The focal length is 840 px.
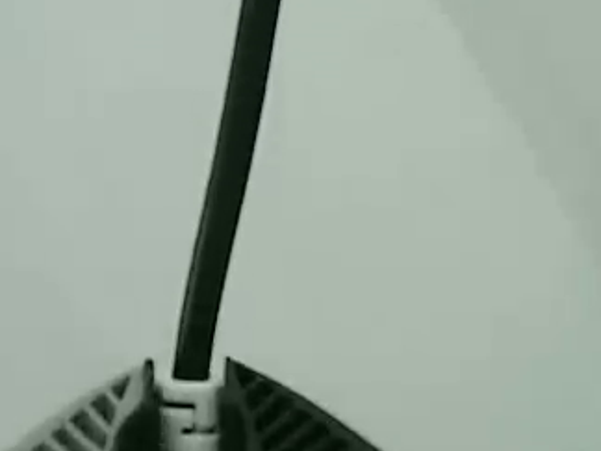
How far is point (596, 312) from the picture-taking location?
1.737ft

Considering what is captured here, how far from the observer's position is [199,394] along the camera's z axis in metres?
0.128

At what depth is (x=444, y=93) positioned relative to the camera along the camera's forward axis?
0.520 m

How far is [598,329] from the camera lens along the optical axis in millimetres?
532

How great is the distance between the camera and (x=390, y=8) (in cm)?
52.2
